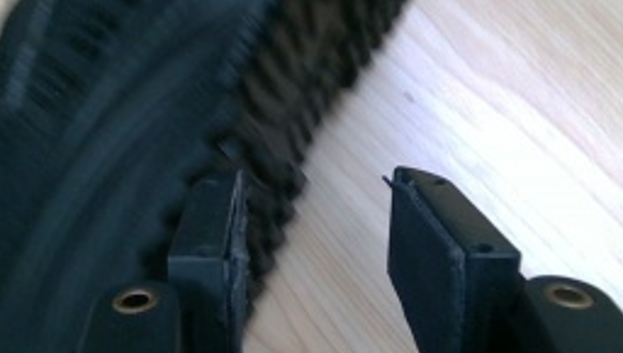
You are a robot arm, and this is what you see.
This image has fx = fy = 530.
**Question:** the spot at pixel (424,3) further from lens than the spot at pixel (191,30)
a) Yes
b) No
**Answer:** a)

**Question:** What's the depth to the spot at pixel (268,49)?
a) 12.4 cm
b) 19.9 cm
**Answer:** a)

**Question:** In this image, which is closer: the spot at pixel (3,166) or the spot at pixel (512,6)?
a) the spot at pixel (3,166)
b) the spot at pixel (512,6)
**Answer:** a)

**Question:** Say whether the spot at pixel (254,23) sits closer to the lens than the spot at pixel (351,74) does.
a) Yes
b) No
**Answer:** a)

**Question:** Could you work out the distance between the spot at pixel (254,23) and the spot at pixel (424,3)?
a) 23.5 cm
b) 46.5 cm
c) 11.9 cm
**Answer:** c)

**Question:** What's the spatial distance between the spot at pixel (268,49) and the spot at pixel (512,6)?
a) 5.0 cm
b) 8.3 cm
c) 13.7 cm
d) 3.0 cm
**Answer:** c)

